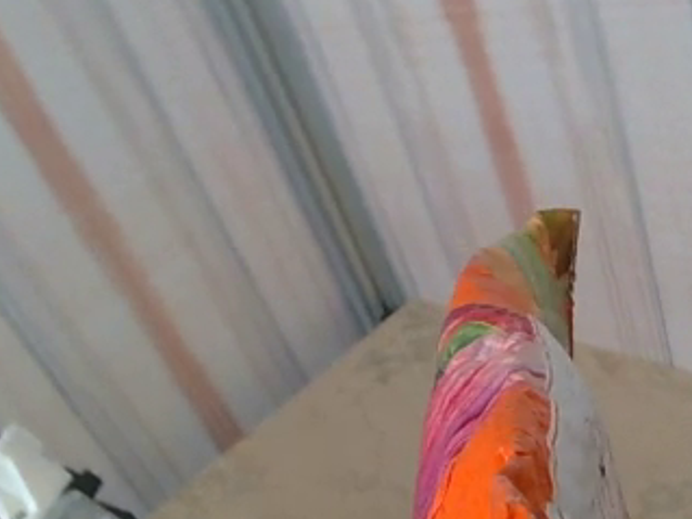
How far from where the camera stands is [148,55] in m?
0.923

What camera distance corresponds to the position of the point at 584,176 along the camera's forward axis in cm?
73.4

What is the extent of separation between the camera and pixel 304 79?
991mm

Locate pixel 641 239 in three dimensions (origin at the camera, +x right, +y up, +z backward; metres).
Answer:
(0.256, 0.018, -0.721)

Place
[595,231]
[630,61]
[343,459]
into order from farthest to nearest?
[343,459]
[595,231]
[630,61]

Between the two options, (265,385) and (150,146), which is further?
(265,385)

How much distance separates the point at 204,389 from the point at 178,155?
26.5cm

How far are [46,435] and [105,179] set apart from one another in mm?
269

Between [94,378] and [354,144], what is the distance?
0.379 m

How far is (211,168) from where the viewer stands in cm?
97.7

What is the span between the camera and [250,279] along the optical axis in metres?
1.023

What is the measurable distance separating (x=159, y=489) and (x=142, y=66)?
46.1 cm

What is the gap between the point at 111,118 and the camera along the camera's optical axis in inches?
35.82

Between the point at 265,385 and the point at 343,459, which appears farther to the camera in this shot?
the point at 265,385

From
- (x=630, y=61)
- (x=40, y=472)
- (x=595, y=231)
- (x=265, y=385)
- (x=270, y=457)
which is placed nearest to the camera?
(x=40, y=472)

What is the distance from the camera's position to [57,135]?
882 mm

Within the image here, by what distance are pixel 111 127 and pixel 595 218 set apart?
49.0 centimetres

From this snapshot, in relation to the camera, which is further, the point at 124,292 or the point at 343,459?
the point at 124,292

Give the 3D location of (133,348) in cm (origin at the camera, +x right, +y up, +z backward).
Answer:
(-22.5, -9.8, -95.2)

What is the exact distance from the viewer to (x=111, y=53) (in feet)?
2.960

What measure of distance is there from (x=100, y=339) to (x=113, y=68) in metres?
0.275

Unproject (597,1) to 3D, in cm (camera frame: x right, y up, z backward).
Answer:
(18.6, 19.0, -62.9)

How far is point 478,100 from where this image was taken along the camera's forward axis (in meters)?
0.789
